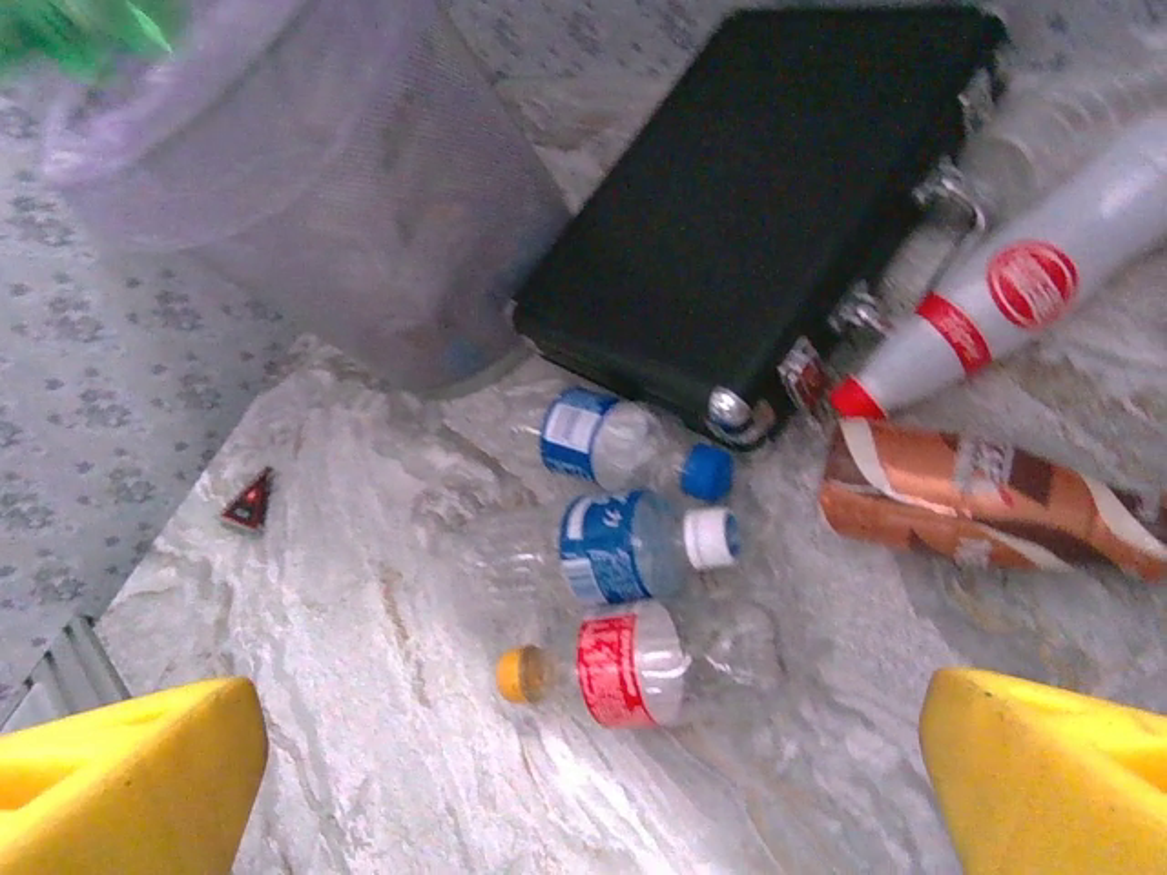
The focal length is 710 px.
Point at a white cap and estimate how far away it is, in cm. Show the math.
Pixel: (712, 527)
Edges: (708, 510), (715, 568)
Size in pixels = sqrt((715 - 708)^2 + (568 - 510)^2) = 58 px
Actual size ≈ 3.0 cm
Depth = focal length * actual size / size in pixels = 710 * 3.0 / 58 = 36.7 cm
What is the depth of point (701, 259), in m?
0.428
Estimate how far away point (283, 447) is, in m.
0.671
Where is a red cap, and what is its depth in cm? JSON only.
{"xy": [848, 396], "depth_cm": 37.9}
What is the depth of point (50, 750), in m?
0.071
